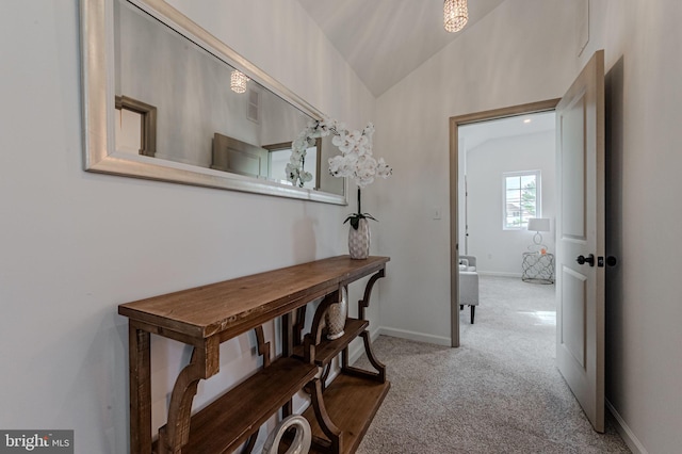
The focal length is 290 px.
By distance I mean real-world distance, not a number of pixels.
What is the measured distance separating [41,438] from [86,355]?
18 centimetres

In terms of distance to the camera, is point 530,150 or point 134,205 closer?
point 134,205

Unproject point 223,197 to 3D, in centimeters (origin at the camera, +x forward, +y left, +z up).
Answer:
(114, 47, 12)

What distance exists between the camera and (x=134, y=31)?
853mm

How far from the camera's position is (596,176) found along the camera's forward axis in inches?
60.4

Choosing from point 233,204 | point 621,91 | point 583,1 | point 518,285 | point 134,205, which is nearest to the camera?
point 134,205

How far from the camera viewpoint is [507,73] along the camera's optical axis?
238cm

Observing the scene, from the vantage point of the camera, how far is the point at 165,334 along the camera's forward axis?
2.31 feet

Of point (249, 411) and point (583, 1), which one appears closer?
point (249, 411)

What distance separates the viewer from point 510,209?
6145 mm

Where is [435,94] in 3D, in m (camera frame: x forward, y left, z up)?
(2.63, -0.87, 1.22)

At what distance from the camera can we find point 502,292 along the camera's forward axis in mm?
4656

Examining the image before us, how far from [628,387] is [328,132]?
2079mm

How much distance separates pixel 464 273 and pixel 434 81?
1.98 metres

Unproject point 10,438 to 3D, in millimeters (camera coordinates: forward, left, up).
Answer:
(631, 732, -468)

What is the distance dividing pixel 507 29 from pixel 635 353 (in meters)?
2.46

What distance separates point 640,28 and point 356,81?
1.70m

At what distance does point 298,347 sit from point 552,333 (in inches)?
109

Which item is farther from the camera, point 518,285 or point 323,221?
point 518,285

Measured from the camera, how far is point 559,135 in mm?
2129

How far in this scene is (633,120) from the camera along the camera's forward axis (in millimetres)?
1442

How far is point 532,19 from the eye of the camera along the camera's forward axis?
229 centimetres

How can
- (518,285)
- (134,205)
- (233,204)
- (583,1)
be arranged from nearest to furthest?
(134,205) < (233,204) < (583,1) < (518,285)
